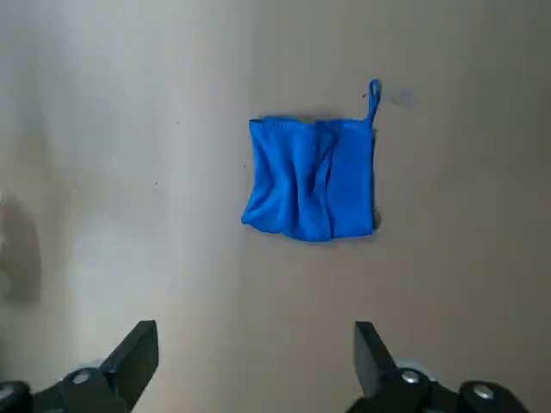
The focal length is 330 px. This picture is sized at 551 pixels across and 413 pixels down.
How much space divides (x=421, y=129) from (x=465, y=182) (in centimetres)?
8.8

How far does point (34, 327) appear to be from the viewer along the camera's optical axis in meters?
0.484

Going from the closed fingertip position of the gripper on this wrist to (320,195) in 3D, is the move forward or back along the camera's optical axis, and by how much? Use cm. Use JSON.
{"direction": "forward", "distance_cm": 25.2}

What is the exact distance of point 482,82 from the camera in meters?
0.379

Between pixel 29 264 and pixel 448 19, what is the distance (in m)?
0.613

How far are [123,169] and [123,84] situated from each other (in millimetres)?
103

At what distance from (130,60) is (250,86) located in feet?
0.475

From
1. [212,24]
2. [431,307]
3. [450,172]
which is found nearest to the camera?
[212,24]

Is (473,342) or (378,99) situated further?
(473,342)

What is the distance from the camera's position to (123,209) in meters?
0.434

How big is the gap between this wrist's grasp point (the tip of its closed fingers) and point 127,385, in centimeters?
6.0

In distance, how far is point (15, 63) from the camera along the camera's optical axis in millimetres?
395

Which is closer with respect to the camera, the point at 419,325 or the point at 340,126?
the point at 340,126

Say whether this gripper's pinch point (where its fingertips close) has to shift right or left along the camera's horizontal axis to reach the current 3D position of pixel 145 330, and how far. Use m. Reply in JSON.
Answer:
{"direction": "left", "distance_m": 0.043}

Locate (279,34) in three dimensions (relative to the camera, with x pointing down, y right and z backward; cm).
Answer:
(-19.6, 0.3, -37.6)

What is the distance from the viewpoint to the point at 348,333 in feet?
1.526

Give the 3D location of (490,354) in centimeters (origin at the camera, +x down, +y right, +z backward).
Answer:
(20.6, 30.0, -46.5)

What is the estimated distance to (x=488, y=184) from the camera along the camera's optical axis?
40.7cm

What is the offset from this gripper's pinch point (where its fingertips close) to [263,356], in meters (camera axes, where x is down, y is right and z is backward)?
(0.161, -0.011, -0.325)

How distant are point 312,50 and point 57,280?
456mm

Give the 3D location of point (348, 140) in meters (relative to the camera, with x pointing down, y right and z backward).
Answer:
(-0.080, 0.085, -0.393)

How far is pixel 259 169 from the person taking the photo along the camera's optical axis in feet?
1.317

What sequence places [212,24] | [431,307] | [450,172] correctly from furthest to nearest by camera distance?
[431,307] > [450,172] > [212,24]

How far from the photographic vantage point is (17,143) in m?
0.419

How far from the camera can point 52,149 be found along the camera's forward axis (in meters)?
0.419

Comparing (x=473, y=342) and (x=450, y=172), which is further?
(x=473, y=342)

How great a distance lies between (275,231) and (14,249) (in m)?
0.362
